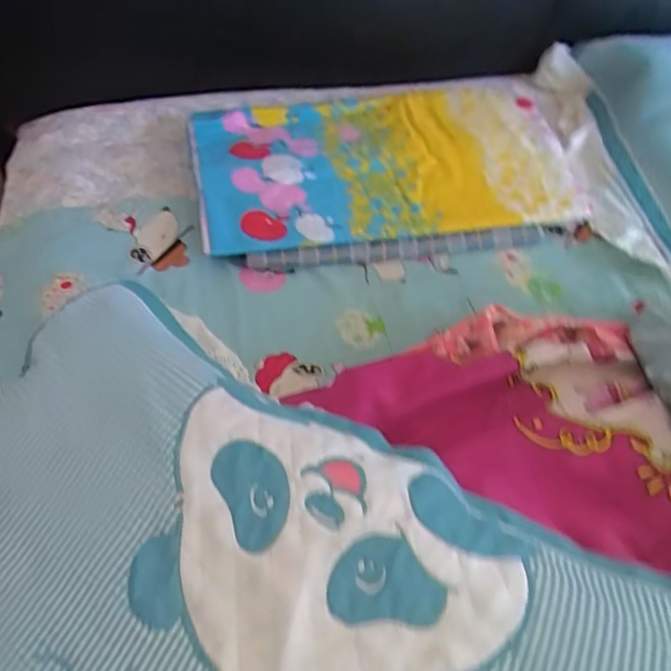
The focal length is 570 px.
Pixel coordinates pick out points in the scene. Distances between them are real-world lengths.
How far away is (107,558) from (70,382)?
0.563 ft

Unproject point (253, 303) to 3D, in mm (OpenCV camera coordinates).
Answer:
(-109, -43, 760)

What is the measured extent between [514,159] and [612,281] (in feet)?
0.708

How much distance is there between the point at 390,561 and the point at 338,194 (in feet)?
1.775

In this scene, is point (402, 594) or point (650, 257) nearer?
point (402, 594)

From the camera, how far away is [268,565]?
0.396 metres

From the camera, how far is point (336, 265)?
75.6cm

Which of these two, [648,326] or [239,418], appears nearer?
[239,418]

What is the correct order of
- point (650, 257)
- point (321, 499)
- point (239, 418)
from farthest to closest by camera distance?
point (650, 257)
point (239, 418)
point (321, 499)

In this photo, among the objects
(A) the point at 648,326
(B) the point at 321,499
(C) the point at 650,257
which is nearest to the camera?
(B) the point at 321,499

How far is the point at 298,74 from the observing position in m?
1.198

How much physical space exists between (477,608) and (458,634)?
2.0 centimetres

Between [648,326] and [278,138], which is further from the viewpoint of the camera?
[278,138]

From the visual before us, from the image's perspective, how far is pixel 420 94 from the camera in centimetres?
92.4

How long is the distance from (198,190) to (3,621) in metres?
0.566

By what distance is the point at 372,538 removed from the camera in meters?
0.398

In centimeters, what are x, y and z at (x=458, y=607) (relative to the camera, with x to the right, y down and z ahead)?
(8.0, 17.6, 36.8)

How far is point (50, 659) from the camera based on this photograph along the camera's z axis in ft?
1.267

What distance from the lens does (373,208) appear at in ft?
2.523

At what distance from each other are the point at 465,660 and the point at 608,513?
0.644 feet

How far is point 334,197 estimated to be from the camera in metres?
0.798

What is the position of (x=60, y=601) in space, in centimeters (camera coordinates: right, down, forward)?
(-19.8, 19.1, 40.9)

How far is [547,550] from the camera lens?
42.8 centimetres
